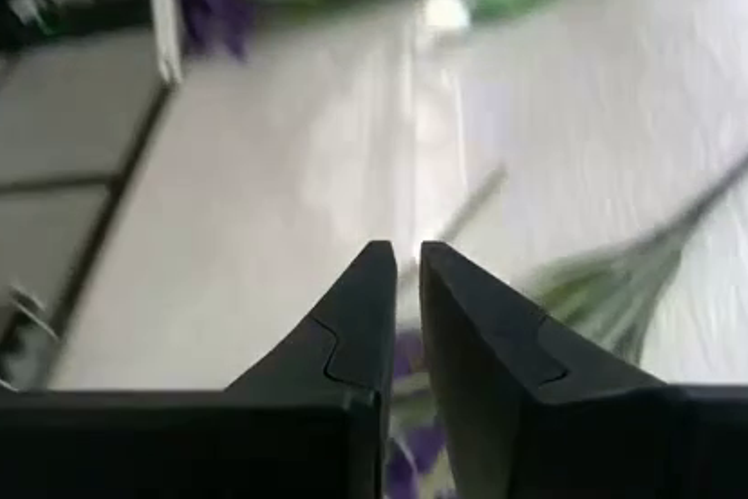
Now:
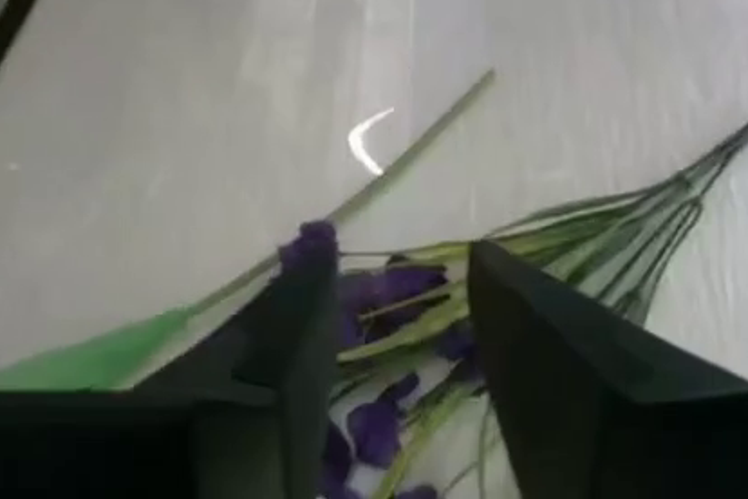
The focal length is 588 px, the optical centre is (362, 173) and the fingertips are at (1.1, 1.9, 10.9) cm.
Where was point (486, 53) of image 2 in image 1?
[499, 153]
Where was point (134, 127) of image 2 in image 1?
[230, 240]
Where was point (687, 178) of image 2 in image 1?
[668, 235]
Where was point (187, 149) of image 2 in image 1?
[272, 252]
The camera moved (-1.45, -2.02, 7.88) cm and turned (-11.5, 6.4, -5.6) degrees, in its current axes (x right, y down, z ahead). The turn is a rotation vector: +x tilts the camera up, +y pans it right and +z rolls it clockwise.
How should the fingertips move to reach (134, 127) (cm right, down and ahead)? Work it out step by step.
Match in image 1: (230, 240)
Lens distortion: small
Corrected for the turn = (230, 240) rotated by (11.5, -6.4, 5.6) degrees = (159, 105)
Parallax in x = 159 - 134 = 25 px
Pixels from centre = 159 - 362 = -203 px
Depth = (focal length * move right - pixels from centre * move ahead) / parallax = (588 * (-1.45) - (-203) * 7.88) / 25 = (-852.6 - (-1599.64)) / 25 = 747.04 / 25 = 29.9 cm
Right of the camera = (x - centre x) * depth / focal length = (134 - 362) * 29.9 / 588 = -11.6 cm
Down from the camera = (y - centre y) * depth / focal length = (127 - 173) * 29.9 / 588 = -2.3 cm
Offset = (right, down, depth) - fingertips = (-11.6, -2.3, 29.9) - (1.1, 1.9, 10.9) = (-12.7, -4.2, 19.0) cm
If I closed now, would that point be between the fingertips? no
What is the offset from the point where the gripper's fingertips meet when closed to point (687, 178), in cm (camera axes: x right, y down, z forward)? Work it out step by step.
Match in image 1: (668, 235)
Lens distortion: small
Corrected for the turn = (668, 235) rotated by (11.5, -6.4, 5.6) degrees = (586, 141)
Parallax in x = 586 - 687 = -101 px
Pixels from centre = 586 - 362 = 224 px
Depth = (focal length * move right - pixels from centre * move ahead) / parallax = (588 * (-1.45) - 224 * 7.88) / (-101) = (-852.6 - 1765.12) / (-101) = -2617.72 / (-101) = 25.9 cm
Right of the camera: about 14.5 cm
Down from the camera: about 0.2 cm
Offset = (right, down, depth) - fingertips = (14.5, 0.2, 25.9) - (1.1, 1.9, 10.9) = (13.4, -1.7, 15.0) cm
If I closed now, would that point be between the fingertips? no
